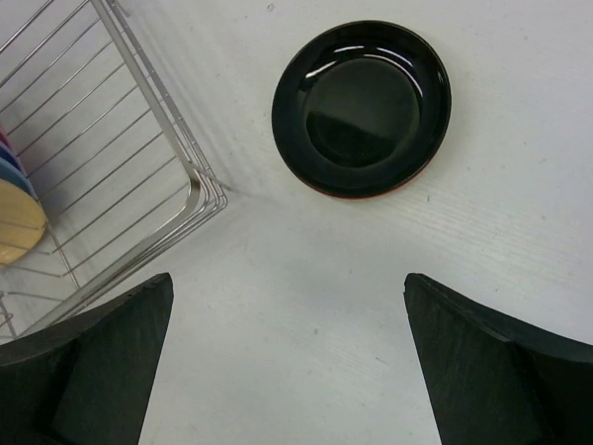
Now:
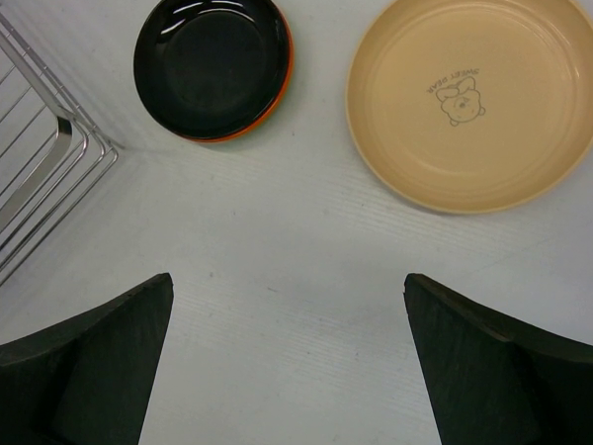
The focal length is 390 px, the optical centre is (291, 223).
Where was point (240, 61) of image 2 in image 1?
[386, 117]
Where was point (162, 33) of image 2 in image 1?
[307, 76]
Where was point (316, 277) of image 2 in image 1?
hidden
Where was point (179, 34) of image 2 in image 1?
[324, 79]
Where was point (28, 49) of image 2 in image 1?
[155, 70]
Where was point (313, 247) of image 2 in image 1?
hidden
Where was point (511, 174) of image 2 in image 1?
out of view
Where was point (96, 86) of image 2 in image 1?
[221, 117]
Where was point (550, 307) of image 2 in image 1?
out of view
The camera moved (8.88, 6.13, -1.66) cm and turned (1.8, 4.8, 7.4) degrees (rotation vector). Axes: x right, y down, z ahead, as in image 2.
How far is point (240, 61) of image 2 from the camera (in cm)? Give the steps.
Match in image 1: (386, 117)
Lens distortion: small
Without the rotation = (386, 117) rotated by (-1.8, -4.8, -7.4) degrees = (338, 123)
Disparity in x = 338 - 240 = 98 px
Pixels from centre = 338 - 291 = 47 px
Depth = (focal length * move right - pixels from centre * move ahead) / disparity = (390 * 8.88 - 47 * (-1.66)) / 98 = (3463.2 - (-78.02)) / 98 = 3541.22 / 98 = 36.1 cm
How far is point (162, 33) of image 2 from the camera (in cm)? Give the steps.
Match in image 1: (307, 76)
Lens distortion: small
Without the rotation = (307, 76) rotated by (-1.8, -4.8, -7.4) degrees = (256, 91)
Disparity in x = 256 - 162 = 94 px
Pixels from centre = 256 - 291 = -35 px
Depth = (focal length * move right - pixels from centre * move ahead) / disparity = (390 * 8.88 - (-35) * (-1.66)) / 94 = (3463.2 - 58.1) / 94 = 3405.1 / 94 = 36.2 cm
